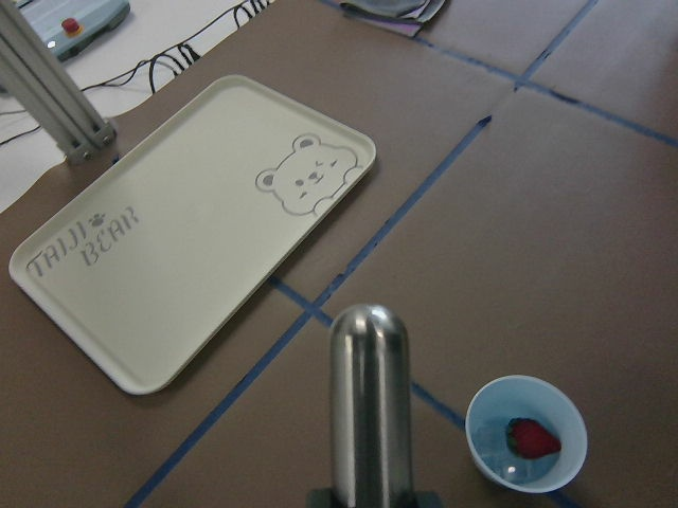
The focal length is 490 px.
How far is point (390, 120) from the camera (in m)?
0.598
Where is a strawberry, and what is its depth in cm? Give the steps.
Location: (528, 439)
Endpoints: (506, 438), (557, 438)
Size in the image = 557 - 506 = 51 px
Actual size ≈ 3.9 cm
Distance = focal length · actual size / size in the image = 490 · 3.9 / 51 = 37.5 cm
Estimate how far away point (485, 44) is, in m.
0.642
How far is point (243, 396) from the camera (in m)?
0.455
